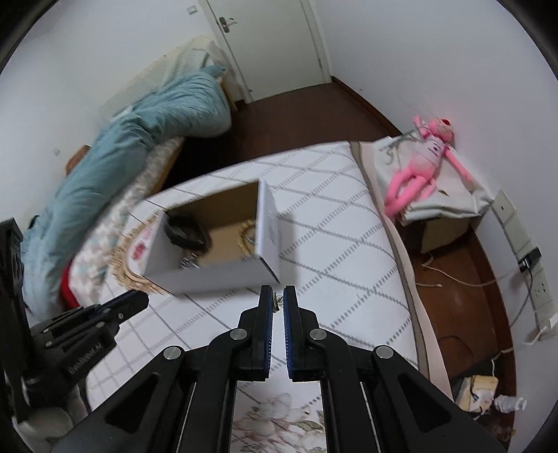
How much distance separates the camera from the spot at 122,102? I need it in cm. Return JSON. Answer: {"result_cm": 152.7}
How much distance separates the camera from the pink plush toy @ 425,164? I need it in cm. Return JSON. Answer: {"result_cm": 54.9}
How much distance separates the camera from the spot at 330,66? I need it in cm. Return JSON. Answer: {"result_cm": 159.4}
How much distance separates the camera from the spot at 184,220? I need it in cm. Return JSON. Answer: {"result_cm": 31.6}
